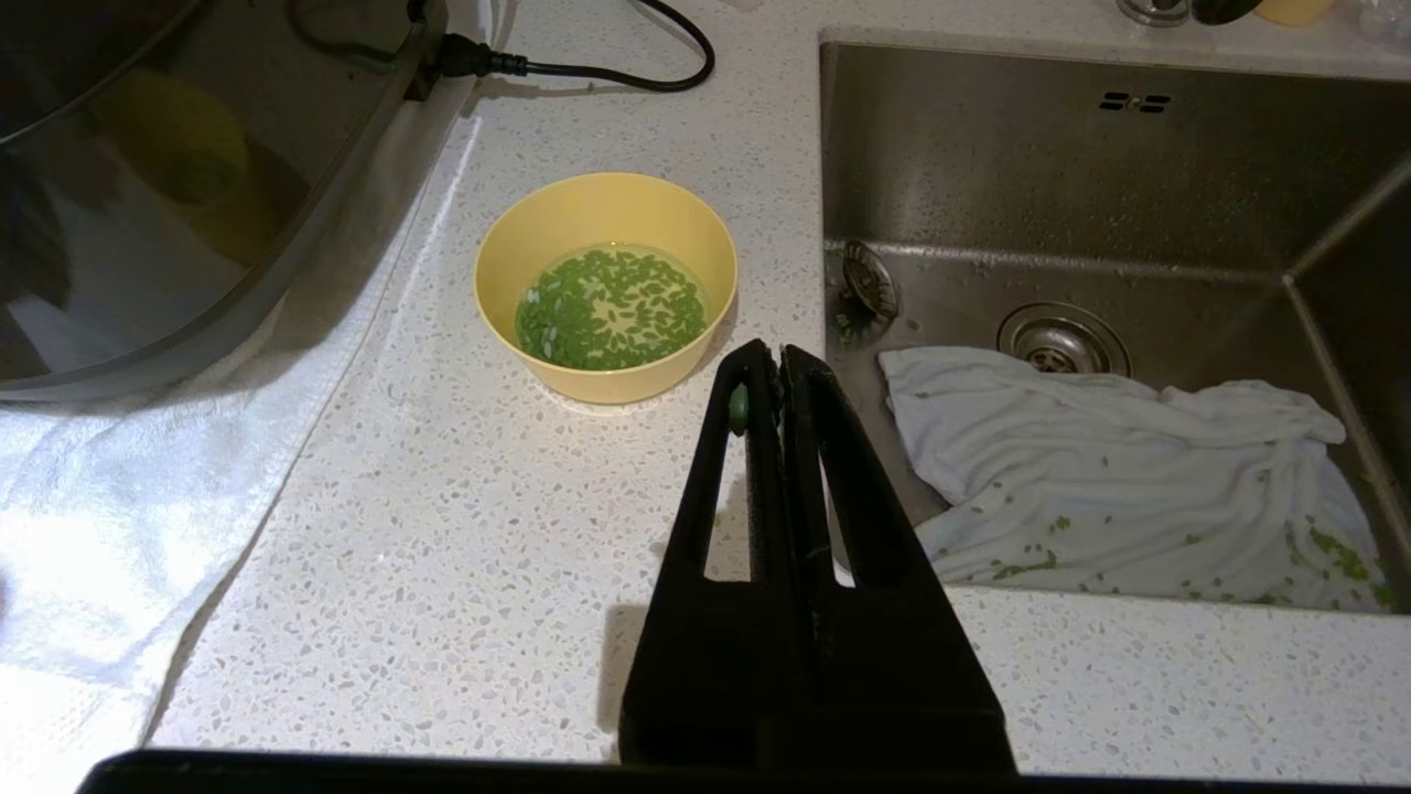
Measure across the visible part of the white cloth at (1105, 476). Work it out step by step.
True size: about 27.4 cm
Edge pixels: (910, 460), (1354, 497)
Apparent size = sqrt((1354 - 910)^2 + (497 - 460)^2) = 446 px
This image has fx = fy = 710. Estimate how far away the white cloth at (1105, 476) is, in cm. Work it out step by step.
Depth = focal length * true size / apparent size = 710 * 27.4 / 446 = 43.6 cm
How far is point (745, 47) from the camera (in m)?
0.443
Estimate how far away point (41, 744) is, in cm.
24.5
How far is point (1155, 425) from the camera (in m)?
0.441
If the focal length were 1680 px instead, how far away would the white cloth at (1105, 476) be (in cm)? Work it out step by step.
Depth = focal length * true size / apparent size = 1680 * 27.4 / 446 = 103.2 cm
